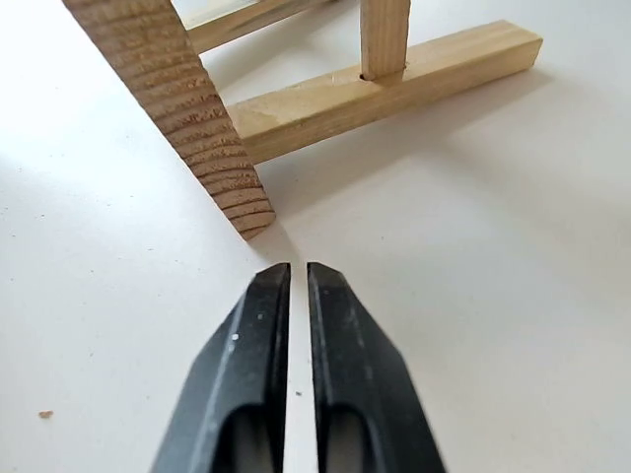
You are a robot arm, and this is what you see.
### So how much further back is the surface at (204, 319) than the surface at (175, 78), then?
How much farther the surface at (204, 319) is than the surface at (175, 78) from the camera: 5.2 cm.

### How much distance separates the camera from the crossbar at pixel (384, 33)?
Along the camera's viewing axis, the crossbar at pixel (384, 33) is 15.6 cm out.

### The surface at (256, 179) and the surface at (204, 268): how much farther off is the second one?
The additional distance from the camera to the surface at (204, 268), beyond the surface at (256, 179), is 2.2 cm.

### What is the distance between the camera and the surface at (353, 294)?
Looking through the camera, the surface at (353, 294) is about 7.5 cm away.

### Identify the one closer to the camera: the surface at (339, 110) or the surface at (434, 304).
Comparing the surface at (339, 110) with the surface at (434, 304), the nearer to the camera is the surface at (434, 304).

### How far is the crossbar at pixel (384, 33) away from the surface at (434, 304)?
Measured point to point, the crossbar at pixel (384, 33) and the surface at (434, 304) are 14.0 cm apart.

